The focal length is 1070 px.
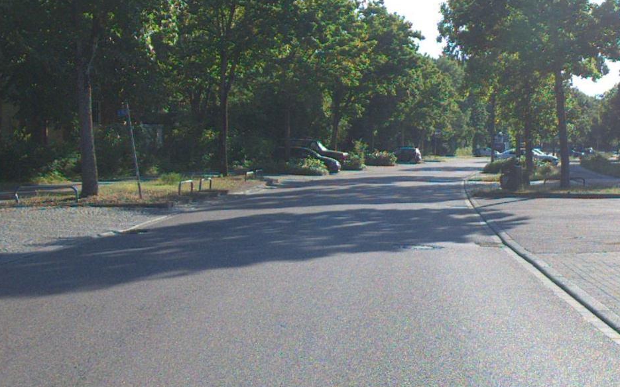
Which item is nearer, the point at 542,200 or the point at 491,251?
the point at 491,251

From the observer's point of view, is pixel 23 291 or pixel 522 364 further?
pixel 23 291

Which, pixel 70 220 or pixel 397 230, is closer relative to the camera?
pixel 397 230

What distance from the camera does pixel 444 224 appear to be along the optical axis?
2282 centimetres

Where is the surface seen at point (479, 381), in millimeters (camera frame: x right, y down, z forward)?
(1133, 1196, 7128)

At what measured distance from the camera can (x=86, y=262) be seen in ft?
50.9

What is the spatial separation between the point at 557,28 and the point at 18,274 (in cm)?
2559

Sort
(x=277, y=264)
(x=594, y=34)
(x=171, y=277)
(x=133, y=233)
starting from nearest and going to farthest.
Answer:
(x=171, y=277) < (x=277, y=264) < (x=133, y=233) < (x=594, y=34)

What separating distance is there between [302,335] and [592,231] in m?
11.9

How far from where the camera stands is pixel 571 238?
1858 cm

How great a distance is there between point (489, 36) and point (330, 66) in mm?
25113

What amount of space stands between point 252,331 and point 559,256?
314 inches

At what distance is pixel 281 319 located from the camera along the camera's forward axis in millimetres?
9778

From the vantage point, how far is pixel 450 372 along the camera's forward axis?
24.4ft

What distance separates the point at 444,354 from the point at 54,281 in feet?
21.1

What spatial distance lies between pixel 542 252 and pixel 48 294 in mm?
7837

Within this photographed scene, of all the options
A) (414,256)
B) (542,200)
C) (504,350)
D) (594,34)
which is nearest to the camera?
(504,350)

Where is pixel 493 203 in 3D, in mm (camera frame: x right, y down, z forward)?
(5168, 276, 29953)

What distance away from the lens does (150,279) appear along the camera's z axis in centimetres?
1296

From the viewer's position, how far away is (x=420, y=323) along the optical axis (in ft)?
31.6

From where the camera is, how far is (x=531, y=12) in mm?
33004

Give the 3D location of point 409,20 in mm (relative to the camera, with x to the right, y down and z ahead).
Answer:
(6947, -11507, 74210)

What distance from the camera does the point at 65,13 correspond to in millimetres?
28282
